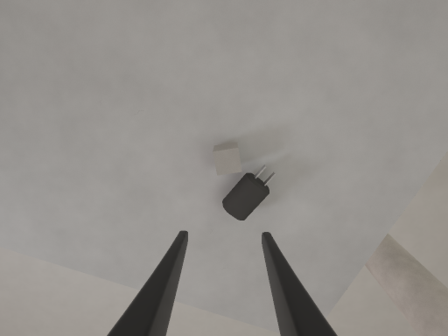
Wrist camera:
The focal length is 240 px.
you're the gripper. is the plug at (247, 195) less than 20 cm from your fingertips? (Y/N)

Y

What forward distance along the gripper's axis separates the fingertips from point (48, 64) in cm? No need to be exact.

14 cm

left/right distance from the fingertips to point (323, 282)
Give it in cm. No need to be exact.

right: 12 cm

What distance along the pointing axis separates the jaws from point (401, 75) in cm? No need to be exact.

14 cm

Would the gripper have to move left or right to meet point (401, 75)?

right

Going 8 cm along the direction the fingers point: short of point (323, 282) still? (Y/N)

Y

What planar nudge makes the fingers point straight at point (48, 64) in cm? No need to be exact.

left: 17 cm, up: 10 cm

